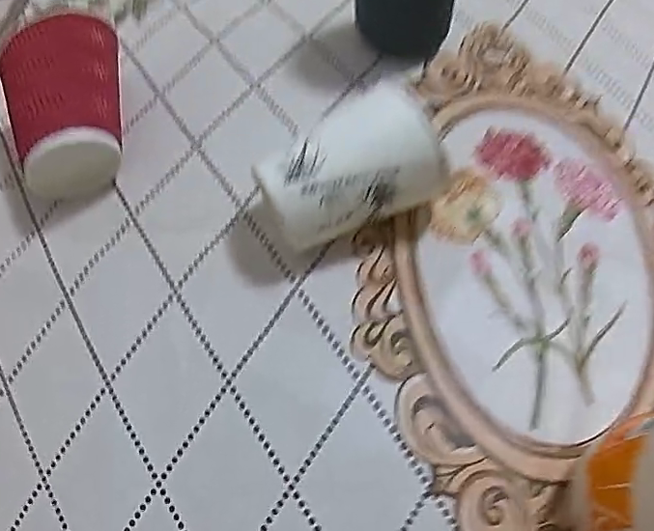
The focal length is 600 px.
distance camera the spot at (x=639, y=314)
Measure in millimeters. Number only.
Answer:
313
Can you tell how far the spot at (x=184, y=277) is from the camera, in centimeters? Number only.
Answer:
33.2
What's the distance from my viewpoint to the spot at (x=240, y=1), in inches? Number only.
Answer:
18.0
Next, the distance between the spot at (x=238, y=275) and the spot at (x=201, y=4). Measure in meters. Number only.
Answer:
0.268
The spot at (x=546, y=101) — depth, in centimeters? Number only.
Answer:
39.3
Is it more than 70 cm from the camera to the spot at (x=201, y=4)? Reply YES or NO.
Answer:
NO.
